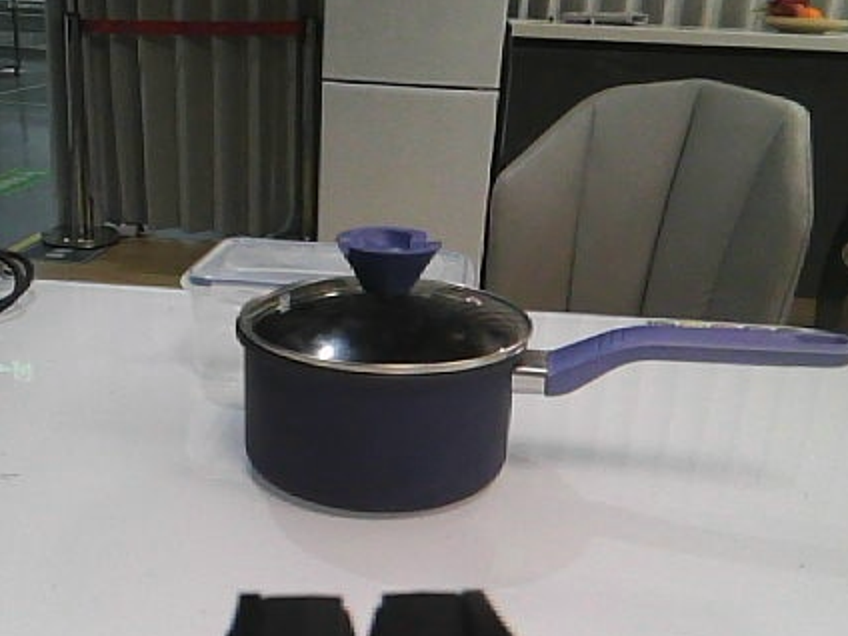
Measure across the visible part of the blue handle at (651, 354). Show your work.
True size: about 16.5 cm
Opposite edges: (546, 365), (844, 335)
Size in the image = sqrt((844 - 546)^2 + (365 - 335)^2) = 300 px
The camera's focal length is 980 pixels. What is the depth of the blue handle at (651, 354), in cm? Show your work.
Distance from the camera = focal length * true size / size in the image = 980 * 16.5 / 300 = 53.9 cm
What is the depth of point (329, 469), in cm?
54.2
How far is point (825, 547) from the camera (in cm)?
53.9
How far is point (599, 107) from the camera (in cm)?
157.9
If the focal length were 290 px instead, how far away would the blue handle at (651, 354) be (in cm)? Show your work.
Distance from the camera = focal length * true size / size in the image = 290 * 16.5 / 300 = 15.9 cm
